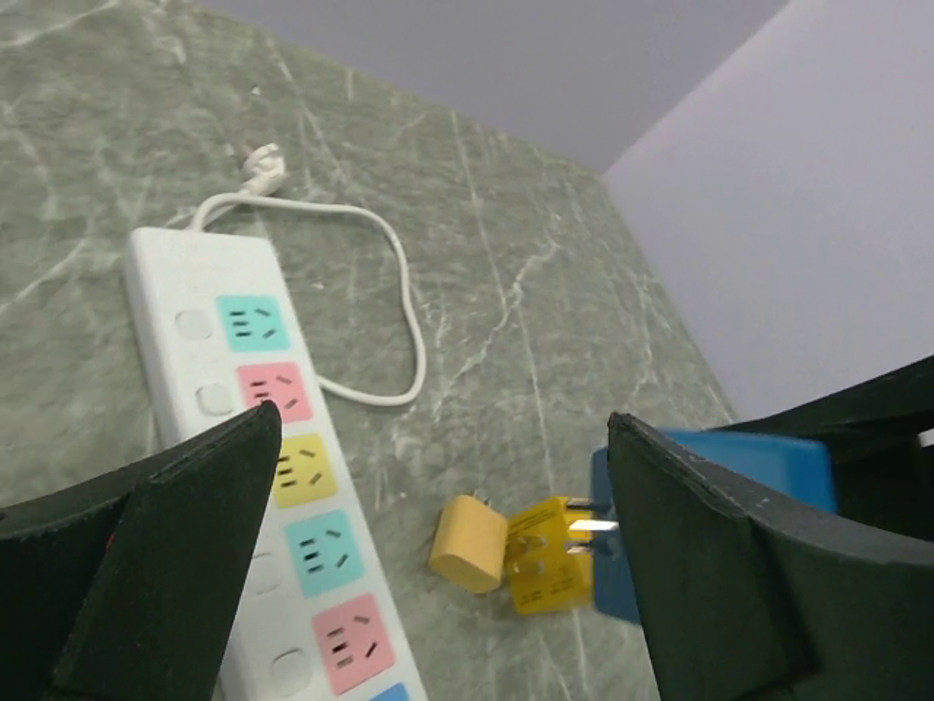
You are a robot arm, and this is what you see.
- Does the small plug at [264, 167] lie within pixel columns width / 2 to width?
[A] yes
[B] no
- [B]
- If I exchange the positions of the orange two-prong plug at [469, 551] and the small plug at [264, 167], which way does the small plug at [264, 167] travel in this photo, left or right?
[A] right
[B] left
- [A]
